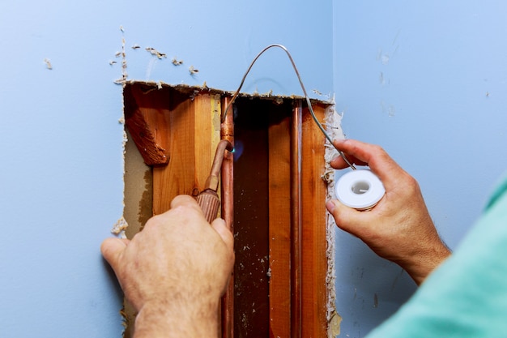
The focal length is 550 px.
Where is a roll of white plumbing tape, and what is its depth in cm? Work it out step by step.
Location: (360, 189)
Edges: (334, 189), (385, 190)
Span in pixels = √((385 − 334)² + (190 − 189)²) = 51 px
Real span ≈ 6.0 cm
Distance from the camera = focal length × real span ÷ span in pixels = 550 × 6.0 ÷ 51 = 64.7 cm
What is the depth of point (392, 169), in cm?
65.3
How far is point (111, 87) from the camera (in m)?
0.583
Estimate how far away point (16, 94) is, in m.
0.526
